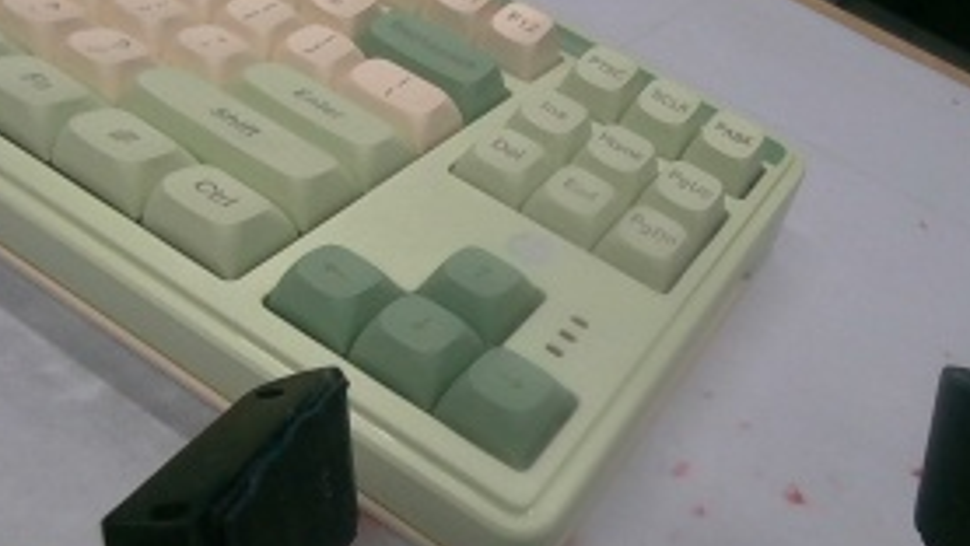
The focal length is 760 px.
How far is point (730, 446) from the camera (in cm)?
17.9
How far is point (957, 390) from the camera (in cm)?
9.0
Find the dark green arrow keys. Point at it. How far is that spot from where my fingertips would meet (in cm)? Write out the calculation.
Where the fingertips would meet: pixel (636, 433), depth: about 11.2 cm
Dark green arrow keys: pixel (418, 337), depth: about 13.2 cm
Ahead = object depth - fingertip depth = 13.2 - 11.2 = 2.0 cm
Right of the fingertips: about -3.6 cm
Down from the fingertips: about -1.5 cm
Straight-line distance = sqrt(ahead^2 + right^2 + down^2) = sqrt(2.0^2 + (-3.6)^2 + (-1.5)^2) = 4.4 cm
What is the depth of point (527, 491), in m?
0.13
